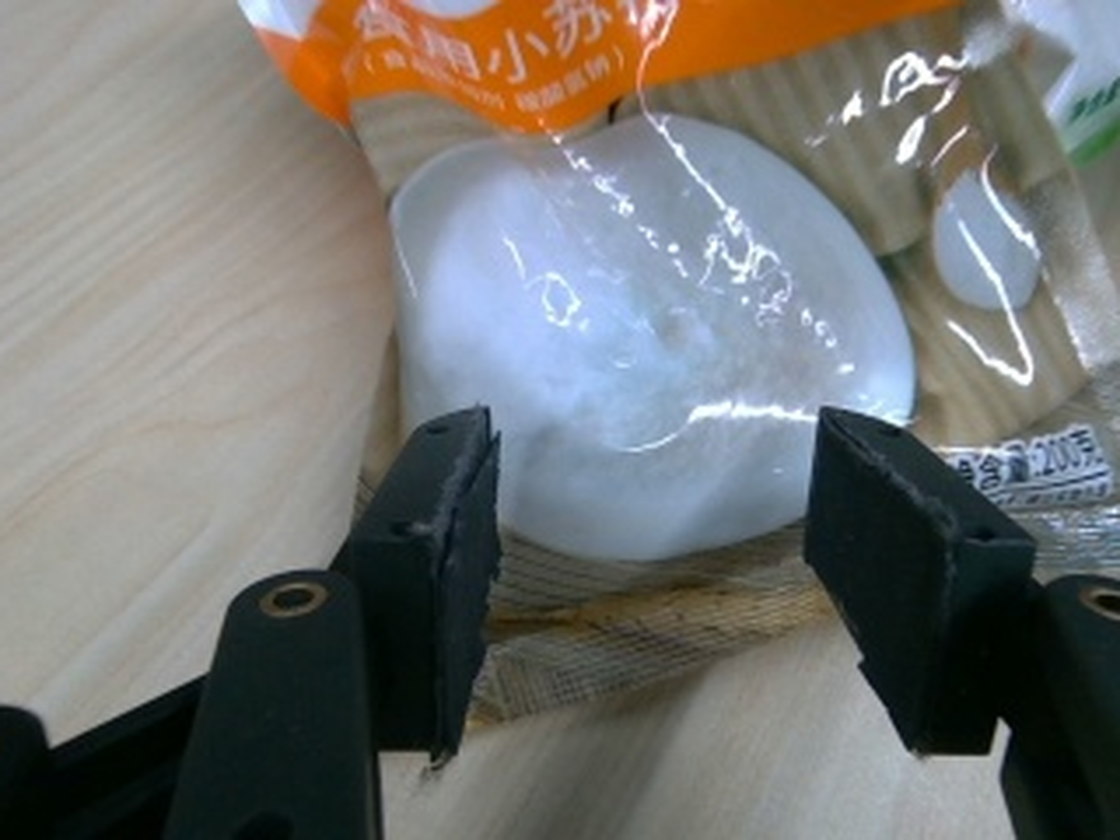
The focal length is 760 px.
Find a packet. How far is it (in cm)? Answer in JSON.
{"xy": [740, 218], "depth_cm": 13.5}
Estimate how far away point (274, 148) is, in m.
0.186
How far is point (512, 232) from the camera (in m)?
0.126
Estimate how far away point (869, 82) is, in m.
0.145
